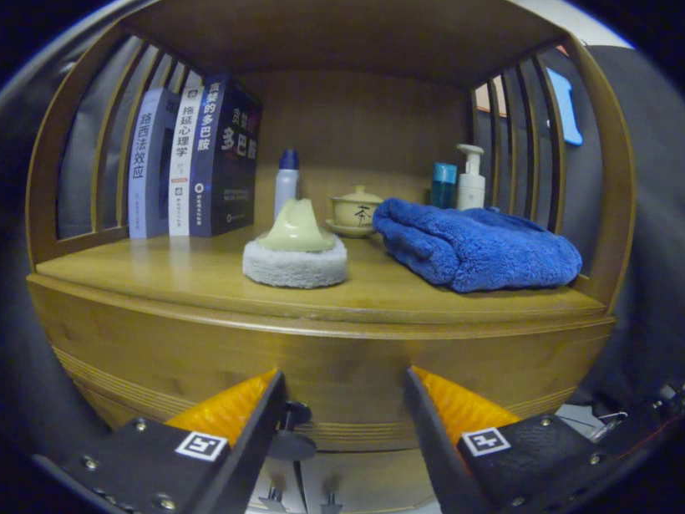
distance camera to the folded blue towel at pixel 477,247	0.156 meters
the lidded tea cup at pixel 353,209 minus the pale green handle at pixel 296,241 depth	0.183 meters
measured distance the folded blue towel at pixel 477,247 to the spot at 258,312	0.136 meters
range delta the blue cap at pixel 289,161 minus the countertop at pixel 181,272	0.184 meters
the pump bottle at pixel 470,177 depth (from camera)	0.363 meters
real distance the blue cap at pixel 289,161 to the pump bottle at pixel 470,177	0.264 meters
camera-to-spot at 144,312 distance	0.121 meters
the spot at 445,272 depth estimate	0.168 meters
